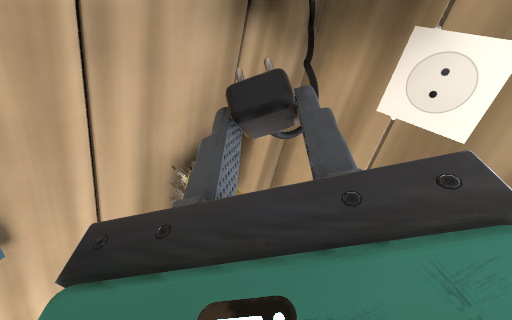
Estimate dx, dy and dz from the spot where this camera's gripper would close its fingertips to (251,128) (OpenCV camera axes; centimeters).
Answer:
(-0.9, 1.2, -0.8)

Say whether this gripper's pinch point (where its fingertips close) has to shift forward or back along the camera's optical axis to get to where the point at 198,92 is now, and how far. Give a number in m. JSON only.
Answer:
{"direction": "forward", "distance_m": 0.071}

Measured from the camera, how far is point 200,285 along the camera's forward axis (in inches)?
2.06

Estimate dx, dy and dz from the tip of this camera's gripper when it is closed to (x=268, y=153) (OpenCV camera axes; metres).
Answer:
(0.011, 0.021, 0.190)

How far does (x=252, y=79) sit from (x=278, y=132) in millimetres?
52

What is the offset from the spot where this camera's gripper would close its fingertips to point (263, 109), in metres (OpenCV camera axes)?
(-0.002, 0.004, -0.023)

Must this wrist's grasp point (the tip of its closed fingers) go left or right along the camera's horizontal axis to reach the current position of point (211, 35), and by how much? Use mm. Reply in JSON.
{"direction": "left", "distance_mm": 43}

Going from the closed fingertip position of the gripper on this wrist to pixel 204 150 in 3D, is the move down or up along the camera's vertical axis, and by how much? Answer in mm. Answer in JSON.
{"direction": "down", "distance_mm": 25}

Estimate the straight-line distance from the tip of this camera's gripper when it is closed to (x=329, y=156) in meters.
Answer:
0.070

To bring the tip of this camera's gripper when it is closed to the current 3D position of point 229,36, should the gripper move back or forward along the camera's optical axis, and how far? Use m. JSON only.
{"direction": "forward", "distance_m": 0.065}

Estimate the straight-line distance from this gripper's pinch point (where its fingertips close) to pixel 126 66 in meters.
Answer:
0.106

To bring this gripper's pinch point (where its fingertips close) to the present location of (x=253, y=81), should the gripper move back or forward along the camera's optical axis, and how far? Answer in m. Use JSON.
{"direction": "back", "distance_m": 0.021}

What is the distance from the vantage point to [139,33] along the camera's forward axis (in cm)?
16.9

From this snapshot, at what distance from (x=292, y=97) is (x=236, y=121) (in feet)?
0.103

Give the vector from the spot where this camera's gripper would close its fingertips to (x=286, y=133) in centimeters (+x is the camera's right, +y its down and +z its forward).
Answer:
(1.8, 0.8, 4.8)

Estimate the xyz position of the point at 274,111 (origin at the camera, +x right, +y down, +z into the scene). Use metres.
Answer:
(0.010, -0.025, 0.128)

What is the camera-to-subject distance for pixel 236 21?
0.212 metres

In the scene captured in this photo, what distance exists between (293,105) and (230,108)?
0.033 m

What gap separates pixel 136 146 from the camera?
0.207 metres

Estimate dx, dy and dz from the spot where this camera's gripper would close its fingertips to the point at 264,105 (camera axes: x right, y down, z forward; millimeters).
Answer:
(-2, 2, -24)
